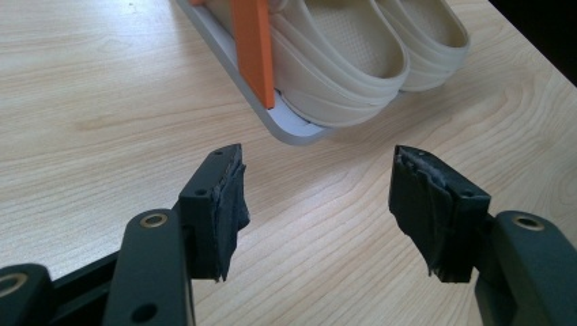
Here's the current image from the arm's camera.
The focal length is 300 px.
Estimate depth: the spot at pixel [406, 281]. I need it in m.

0.19 m

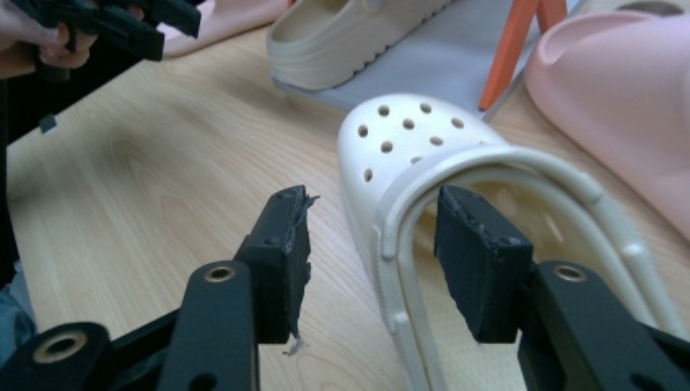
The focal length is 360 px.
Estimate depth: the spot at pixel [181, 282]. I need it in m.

0.25 m

